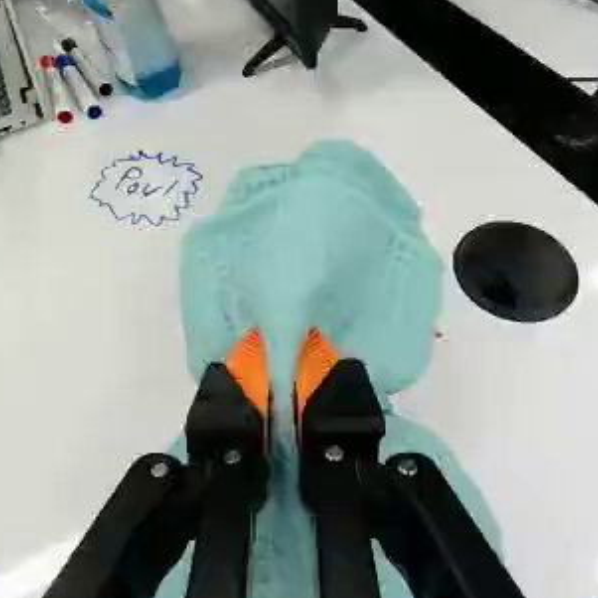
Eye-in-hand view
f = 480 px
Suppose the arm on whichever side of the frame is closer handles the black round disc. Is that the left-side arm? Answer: no
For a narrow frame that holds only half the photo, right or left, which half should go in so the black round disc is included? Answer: right
